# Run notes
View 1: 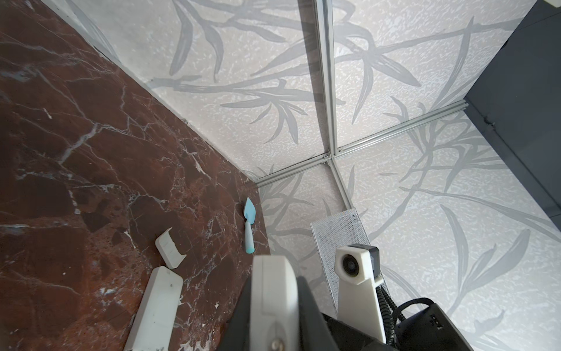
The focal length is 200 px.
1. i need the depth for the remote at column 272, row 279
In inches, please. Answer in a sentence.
I'd say 2.8 inches.
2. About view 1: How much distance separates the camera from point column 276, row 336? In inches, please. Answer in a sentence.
The camera is 2.4 inches from point column 276, row 336.
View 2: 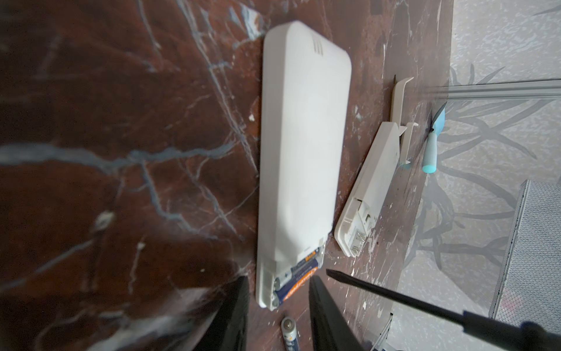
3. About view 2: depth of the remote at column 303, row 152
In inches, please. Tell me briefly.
3.5 inches from the camera.
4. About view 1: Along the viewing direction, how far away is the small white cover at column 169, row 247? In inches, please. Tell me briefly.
Depth: 13.1 inches.
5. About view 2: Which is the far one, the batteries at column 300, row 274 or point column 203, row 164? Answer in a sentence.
The batteries at column 300, row 274, it's more distant.
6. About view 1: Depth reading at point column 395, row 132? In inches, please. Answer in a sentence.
The depth is 34.0 inches.
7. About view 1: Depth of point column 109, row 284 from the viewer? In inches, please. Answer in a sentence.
The camera is 9.2 inches from point column 109, row 284.
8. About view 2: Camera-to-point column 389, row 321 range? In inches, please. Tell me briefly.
Close to 24.9 inches.
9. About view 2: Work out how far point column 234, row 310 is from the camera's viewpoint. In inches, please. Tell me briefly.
About 2.8 inches from the camera.
